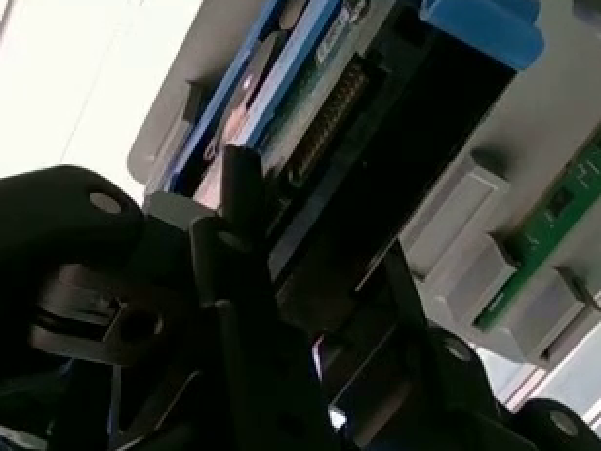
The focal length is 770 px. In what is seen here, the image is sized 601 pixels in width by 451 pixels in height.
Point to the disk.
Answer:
[363, 75]

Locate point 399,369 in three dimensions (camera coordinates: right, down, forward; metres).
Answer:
(0.016, 0.023, 0.123)

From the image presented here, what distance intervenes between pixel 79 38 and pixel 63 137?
4.1cm

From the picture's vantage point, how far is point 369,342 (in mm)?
132

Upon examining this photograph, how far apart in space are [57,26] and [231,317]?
0.741 feet

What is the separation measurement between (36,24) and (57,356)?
0.690 feet

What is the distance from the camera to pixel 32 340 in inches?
4.18

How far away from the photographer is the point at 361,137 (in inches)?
4.98

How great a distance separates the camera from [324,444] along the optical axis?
0.274 feet

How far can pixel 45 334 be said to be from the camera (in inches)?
4.21

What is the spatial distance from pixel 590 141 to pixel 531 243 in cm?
4.4

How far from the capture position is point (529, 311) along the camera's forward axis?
340mm

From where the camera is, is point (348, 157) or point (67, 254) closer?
point (67, 254)

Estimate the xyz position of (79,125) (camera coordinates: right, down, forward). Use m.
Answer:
(-0.088, -0.039, 0.306)

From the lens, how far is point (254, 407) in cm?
8.3

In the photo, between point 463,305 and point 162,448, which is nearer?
point 162,448

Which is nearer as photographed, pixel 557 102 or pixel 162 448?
pixel 162 448

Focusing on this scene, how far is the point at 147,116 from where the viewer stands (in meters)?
0.30
